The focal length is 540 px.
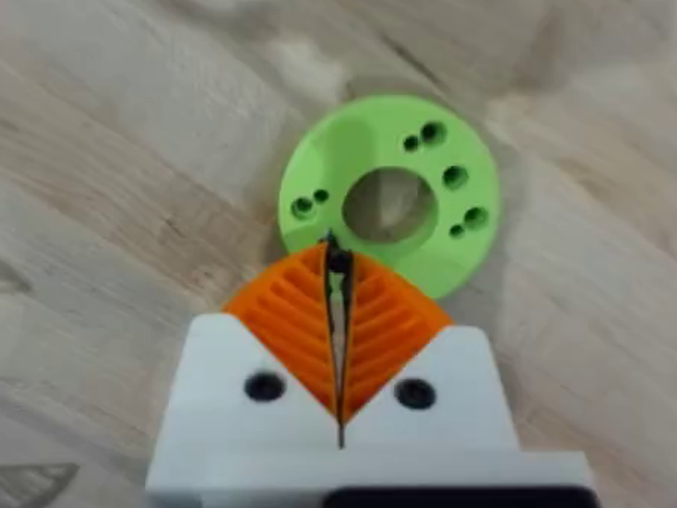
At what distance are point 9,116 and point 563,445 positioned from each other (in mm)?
302

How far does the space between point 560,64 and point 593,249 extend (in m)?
0.083

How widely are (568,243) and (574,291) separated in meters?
0.024

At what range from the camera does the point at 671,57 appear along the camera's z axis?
21.5 centimetres

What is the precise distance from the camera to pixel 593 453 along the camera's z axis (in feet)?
0.931

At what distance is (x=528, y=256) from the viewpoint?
9.63 inches

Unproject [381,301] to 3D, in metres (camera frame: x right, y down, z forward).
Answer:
(0.014, 0.015, 0.174)

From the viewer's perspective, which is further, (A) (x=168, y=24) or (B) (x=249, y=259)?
(B) (x=249, y=259)

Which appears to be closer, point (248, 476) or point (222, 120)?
point (248, 476)

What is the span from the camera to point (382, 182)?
230 mm

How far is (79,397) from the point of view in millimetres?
270

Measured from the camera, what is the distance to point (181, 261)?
244mm

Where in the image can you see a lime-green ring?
(345,151)

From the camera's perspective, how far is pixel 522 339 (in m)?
0.260

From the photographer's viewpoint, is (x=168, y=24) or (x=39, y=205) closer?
(x=168, y=24)

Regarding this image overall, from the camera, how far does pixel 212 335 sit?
15.8 cm

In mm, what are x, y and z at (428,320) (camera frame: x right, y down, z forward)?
(28, 21, 169)

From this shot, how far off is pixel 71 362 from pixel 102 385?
0.062 ft
